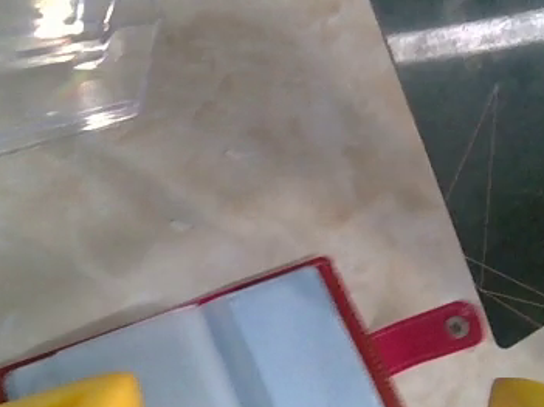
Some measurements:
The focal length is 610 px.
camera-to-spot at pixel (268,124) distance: 315 millimetres
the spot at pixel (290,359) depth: 243 millimetres
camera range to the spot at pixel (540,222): 122 millimetres
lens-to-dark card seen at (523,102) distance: 116 millimetres
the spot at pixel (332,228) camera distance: 306 millimetres
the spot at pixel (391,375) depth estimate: 279 millimetres
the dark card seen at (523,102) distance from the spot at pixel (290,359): 157 millimetres
